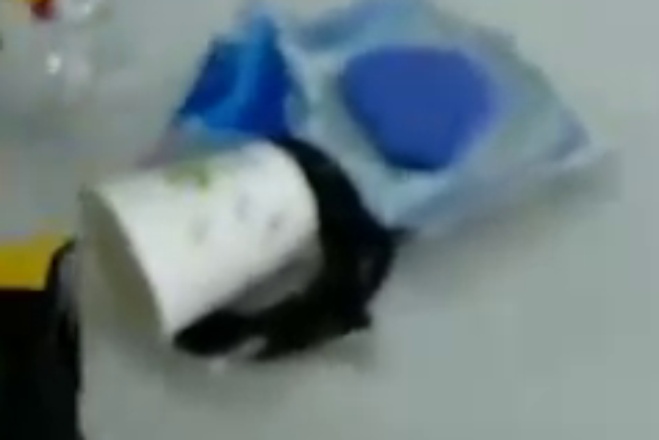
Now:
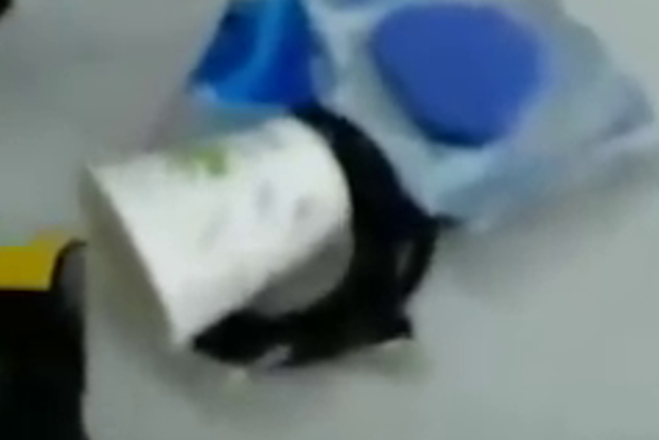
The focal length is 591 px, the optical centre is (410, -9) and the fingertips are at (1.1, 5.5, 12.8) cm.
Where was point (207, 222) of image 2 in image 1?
[194, 229]
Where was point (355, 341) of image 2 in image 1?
[322, 334]
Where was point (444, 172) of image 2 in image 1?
[401, 192]
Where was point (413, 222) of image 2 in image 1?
[373, 234]
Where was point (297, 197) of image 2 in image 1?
[271, 212]
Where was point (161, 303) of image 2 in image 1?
[155, 299]
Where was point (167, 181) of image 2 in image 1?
[160, 192]
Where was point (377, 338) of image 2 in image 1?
[342, 332]
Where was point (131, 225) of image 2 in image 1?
[129, 228]
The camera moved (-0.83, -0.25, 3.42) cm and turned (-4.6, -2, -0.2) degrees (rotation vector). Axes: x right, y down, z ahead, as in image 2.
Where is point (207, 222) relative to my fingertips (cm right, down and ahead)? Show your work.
Same point in image 1: (194, 229)
Lens distortion: too large to triangulate
Estimated depth ≈ 16.2 cm
Right of the camera ≈ -6.2 cm
Down from the camera ≈ 7.0 cm
From the fingertips = (right, down, depth) − fingertips = (-6.2, 7.0, 16.2) − (1.1, 5.5, 12.8) = (-7.3, 1.5, 3.4) cm
Between the fingers? no
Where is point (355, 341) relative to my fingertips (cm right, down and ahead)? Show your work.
Same point in image 1: (322, 334)
Lens distortion: noticeable, but triangulation still works here
Corrected for the turn = (322, 334) rotated by (4.6, 2, 0.2) degrees = (345, 272)
Shift in y = 272 − 341 = -69 px
Pixels from centre = 272 − (-9) = 281 px
Depth = (focal length × move down − pixels from centre × move ahead) / shift = (591 × (-0.25) − 281 × 3.42) / (-69) = (-147.75 − 961.02) / (-69) = -1108.77 / (-69) = 16.1 cm
Right of the camera ≈ -1.7 cm
Down from the camera ≈ 11.0 cm
From the fingertips = (right, down, depth) − fingertips = (-1.7, 11.0, 16.1) − (1.1, 5.5, 12.8) = (-2.8, 5.5, 3.3) cm
Between the fingers? no
